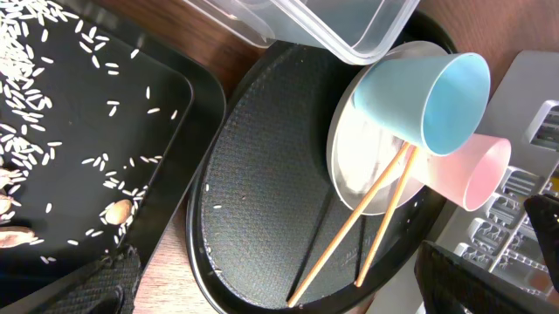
Input: Is the gripper to the left of the pink cup seen at (463, 174) in the image?
Output: yes
